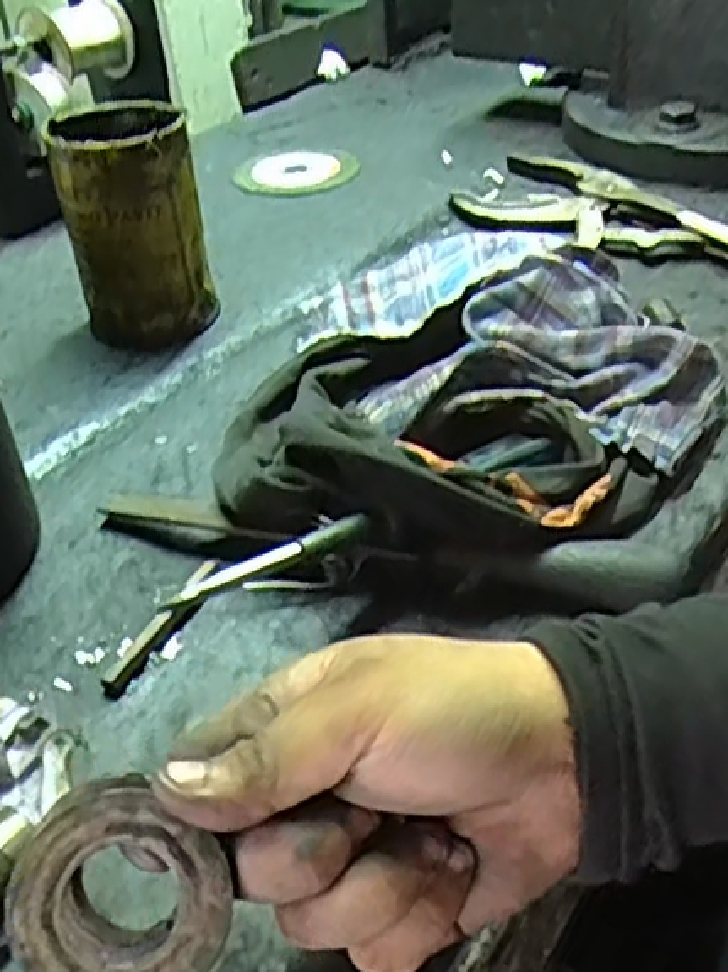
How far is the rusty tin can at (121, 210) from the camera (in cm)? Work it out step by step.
Edges: (108, 102), (153, 352)
Actual size: about 14.4 cm
Size in the image = sqrt((153 - 108)^2 + (352 - 102)^2) = 254 px
Focal length: about 980 px
Depth = focal length * actual size / size in the image = 980 * 14.4 / 254 = 55.6 cm
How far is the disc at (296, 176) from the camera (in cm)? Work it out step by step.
Edges: (235, 173), (357, 173)
Actual size: about 9.6 cm
Size in the image = 357 - 235 = 122 px
Depth = focal length * actual size / size in the image = 980 * 9.6 / 122 = 77.1 cm
